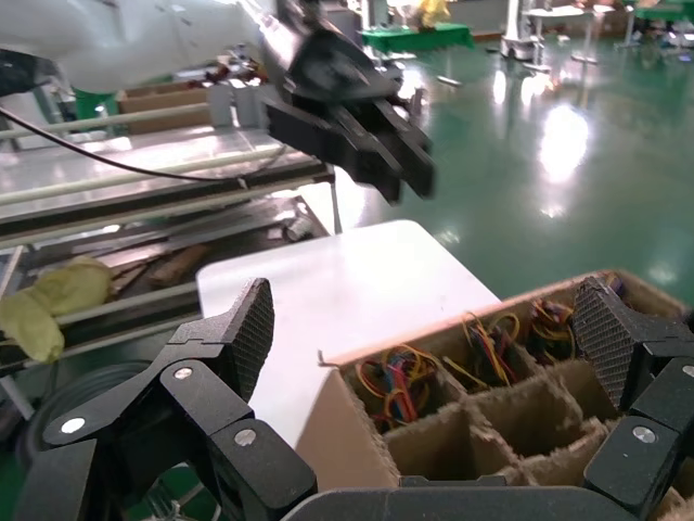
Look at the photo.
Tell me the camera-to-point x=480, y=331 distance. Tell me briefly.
It's 0.504 m away.
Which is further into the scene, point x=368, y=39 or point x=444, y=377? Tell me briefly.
The more distant is point x=368, y=39.
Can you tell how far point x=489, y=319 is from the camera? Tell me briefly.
Close to 0.539 m.
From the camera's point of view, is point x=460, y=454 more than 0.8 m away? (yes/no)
no
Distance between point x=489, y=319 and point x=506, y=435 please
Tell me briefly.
About 0.130 m apart.
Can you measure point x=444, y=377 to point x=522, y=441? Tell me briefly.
My estimate is 0.117 m.
